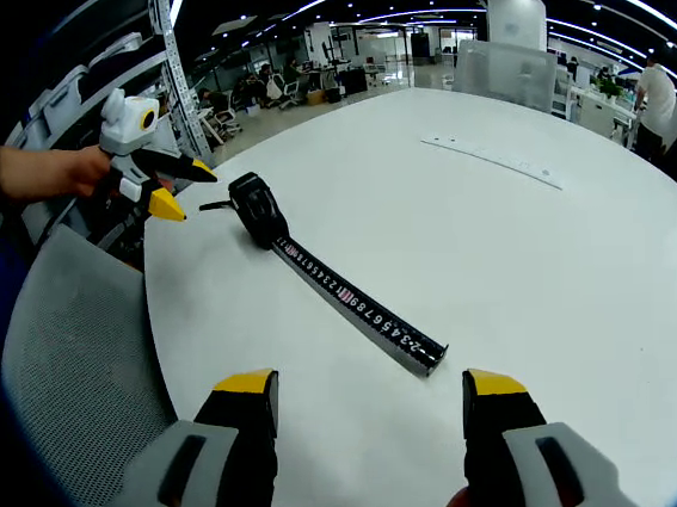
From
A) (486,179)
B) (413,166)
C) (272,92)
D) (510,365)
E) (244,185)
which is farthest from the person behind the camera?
(272,92)

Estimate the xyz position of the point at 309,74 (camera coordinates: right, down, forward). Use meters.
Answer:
(-0.705, -3.824, 4.437)

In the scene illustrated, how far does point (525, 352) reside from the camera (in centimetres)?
16.3

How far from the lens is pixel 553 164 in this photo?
35.0cm

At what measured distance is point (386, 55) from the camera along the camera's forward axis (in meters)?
4.826

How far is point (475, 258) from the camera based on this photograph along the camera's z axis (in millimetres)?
246

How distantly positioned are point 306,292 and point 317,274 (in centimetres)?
2.3

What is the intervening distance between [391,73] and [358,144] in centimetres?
621.0

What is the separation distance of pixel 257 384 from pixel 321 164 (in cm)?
44.9

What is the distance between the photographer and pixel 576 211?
0.253 m

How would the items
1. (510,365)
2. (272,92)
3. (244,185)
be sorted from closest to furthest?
1. (510,365)
2. (244,185)
3. (272,92)

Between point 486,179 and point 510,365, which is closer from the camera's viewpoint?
point 510,365

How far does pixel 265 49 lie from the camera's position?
4.818 m

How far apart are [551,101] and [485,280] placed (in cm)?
97.1

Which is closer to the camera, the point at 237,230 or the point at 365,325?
the point at 365,325

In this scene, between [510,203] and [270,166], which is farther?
[270,166]

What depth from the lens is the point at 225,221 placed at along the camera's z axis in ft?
1.342

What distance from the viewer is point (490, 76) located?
28.60 inches

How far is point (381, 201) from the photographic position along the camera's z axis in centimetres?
35.0

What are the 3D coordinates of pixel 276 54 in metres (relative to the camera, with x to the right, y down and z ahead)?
(-1.720, -5.047, 4.851)

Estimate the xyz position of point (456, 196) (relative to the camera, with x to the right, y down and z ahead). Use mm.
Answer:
(166, -82, 325)

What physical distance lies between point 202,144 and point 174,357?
1020mm

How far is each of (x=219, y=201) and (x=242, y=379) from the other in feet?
1.516
